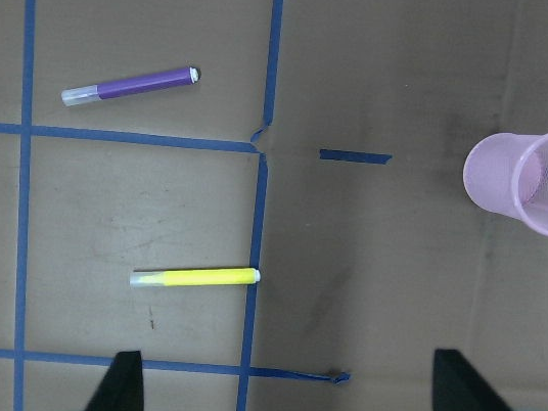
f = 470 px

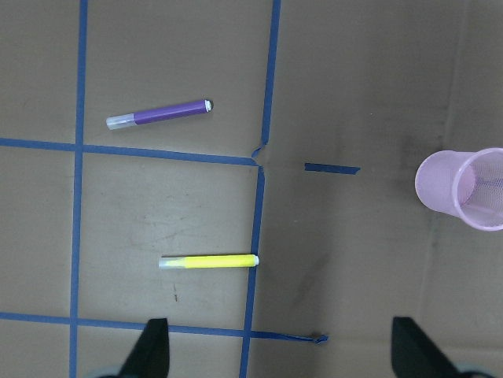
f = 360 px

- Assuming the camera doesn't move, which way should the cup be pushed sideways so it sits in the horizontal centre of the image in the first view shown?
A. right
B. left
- B
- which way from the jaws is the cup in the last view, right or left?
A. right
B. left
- A
